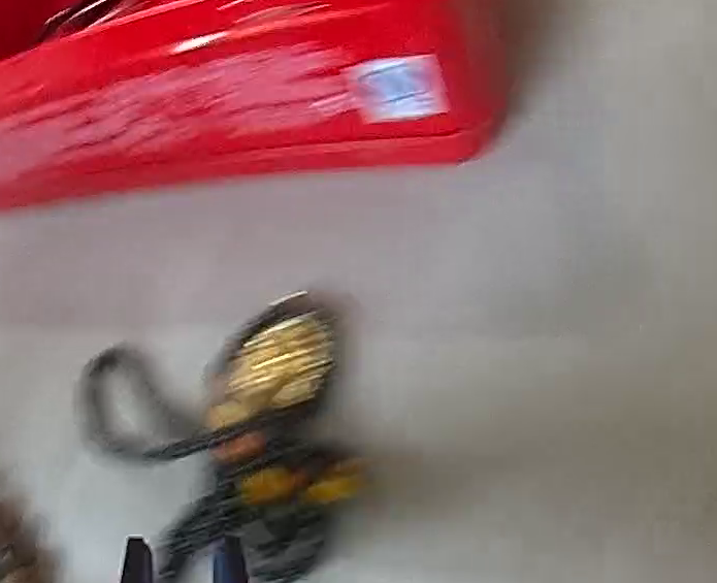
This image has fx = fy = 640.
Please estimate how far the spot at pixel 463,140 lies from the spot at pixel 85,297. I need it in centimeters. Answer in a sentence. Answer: The segment joining the spot at pixel 463,140 and the spot at pixel 85,297 has a length of 13 cm.
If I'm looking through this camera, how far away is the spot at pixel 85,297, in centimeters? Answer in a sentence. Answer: Judging by eye, the spot at pixel 85,297 is 19 cm from the camera.
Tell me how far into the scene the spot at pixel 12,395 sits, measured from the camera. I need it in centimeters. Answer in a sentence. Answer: The estimated depth of the spot at pixel 12,395 from the camera is 18 cm.
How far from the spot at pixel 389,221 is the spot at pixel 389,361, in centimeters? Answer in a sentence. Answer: distance from the spot at pixel 389,361 to the spot at pixel 389,221 is roughly 4 cm
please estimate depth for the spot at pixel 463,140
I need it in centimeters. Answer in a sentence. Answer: The camera depth at the spot at pixel 463,140 is 17 cm.
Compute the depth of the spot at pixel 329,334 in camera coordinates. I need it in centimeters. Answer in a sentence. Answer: The spot at pixel 329,334 is at a depth of 16 cm.
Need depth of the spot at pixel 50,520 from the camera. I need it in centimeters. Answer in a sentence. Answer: In camera coordinates, the spot at pixel 50,520 has a depth of 16 cm.
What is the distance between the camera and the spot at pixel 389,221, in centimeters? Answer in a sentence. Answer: The camera is separated from the spot at pixel 389,221 by 18 cm.
